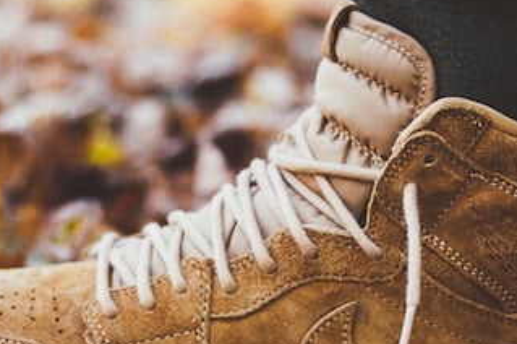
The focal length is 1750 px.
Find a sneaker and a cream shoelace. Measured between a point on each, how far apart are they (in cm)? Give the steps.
Sneaker: pixel (328, 320), depth ≈ 65.7 cm
Cream shoelace: pixel (250, 224), depth ≈ 66.3 cm
Difference in the image plane ≈ 4.7 cm
Depth difference = 66.3 − 65.7 = 0.6 cm
Total distance = √(difference in the image plane² + depth difference²) = √(4.7² + 0.6²) = 4.7 cm
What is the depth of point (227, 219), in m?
0.672
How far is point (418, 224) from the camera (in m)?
0.648
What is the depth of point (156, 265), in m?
0.673
